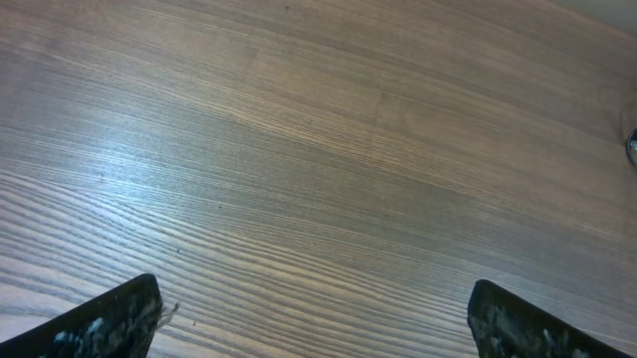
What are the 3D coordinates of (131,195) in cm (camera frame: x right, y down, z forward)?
(-18.4, 1.5, 31.6)

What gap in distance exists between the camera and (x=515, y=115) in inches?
17.44

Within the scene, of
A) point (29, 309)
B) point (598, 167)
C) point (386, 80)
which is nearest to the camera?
point (29, 309)

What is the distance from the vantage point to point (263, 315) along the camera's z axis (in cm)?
30.8

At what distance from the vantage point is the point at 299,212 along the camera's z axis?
0.344 meters

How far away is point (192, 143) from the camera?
13.50 inches

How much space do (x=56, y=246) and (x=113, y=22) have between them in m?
0.253

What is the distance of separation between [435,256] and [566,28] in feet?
1.498

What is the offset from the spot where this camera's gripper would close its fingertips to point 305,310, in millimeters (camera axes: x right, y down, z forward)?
(-13, 95, 222)

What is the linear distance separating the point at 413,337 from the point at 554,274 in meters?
0.199

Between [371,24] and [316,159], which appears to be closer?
[316,159]

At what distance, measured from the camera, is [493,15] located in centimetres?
49.3

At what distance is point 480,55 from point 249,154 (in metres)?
0.362

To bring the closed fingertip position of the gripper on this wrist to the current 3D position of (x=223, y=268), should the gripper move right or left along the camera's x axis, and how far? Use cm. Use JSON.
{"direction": "left", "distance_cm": 9.2}

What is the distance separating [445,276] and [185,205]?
0.287 m

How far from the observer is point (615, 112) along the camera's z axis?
48.3cm

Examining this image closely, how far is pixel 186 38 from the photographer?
37.8cm

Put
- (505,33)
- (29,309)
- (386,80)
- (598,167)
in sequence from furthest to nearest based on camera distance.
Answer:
(505,33), (598,167), (386,80), (29,309)

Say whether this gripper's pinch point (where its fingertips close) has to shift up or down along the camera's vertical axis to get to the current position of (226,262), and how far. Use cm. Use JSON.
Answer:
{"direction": "down", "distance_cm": 4.7}

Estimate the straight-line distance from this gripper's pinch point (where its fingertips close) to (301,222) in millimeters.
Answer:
247

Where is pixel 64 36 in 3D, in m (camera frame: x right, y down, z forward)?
(-0.279, -0.158, 0.350)

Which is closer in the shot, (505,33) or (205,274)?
(205,274)

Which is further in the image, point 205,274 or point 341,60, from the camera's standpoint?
point 341,60

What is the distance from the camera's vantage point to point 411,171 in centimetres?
38.5

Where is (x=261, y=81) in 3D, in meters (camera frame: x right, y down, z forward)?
(-0.068, -0.117, 0.381)

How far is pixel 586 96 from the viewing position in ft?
1.578

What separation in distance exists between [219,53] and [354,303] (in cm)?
32.1
